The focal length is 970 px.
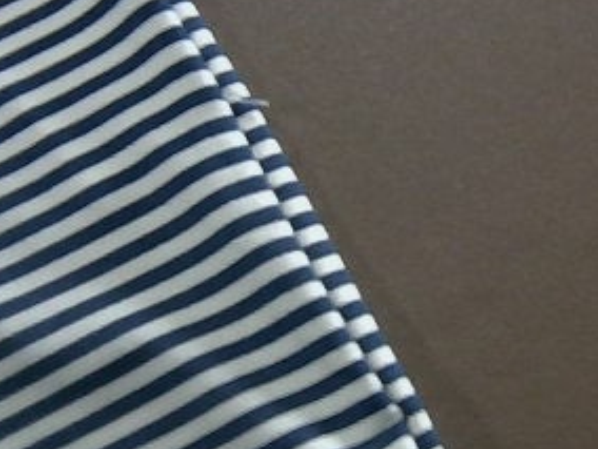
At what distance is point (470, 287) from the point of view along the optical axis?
0.555 feet

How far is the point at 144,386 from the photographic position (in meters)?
0.174

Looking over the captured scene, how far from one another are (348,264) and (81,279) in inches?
1.89

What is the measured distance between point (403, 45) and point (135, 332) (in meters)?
0.071

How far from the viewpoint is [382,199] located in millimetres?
175

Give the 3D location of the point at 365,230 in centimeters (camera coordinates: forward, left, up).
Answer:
(17.5, -1.2, -0.1)

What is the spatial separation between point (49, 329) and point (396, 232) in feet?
0.208

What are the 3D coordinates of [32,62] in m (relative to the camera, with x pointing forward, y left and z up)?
(0.195, 0.050, 0.031)

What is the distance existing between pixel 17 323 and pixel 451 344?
0.252 ft

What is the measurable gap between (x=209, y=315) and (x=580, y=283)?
0.215 ft

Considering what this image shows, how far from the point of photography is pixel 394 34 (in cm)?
18.2

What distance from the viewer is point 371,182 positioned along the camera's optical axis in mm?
177

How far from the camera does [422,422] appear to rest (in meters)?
0.165

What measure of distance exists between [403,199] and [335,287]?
0.020 metres

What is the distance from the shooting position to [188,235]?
7.06 inches

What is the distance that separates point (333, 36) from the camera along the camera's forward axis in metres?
0.184

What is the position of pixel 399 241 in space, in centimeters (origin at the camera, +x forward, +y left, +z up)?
(17.3, -1.8, -0.3)

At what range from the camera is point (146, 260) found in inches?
7.10
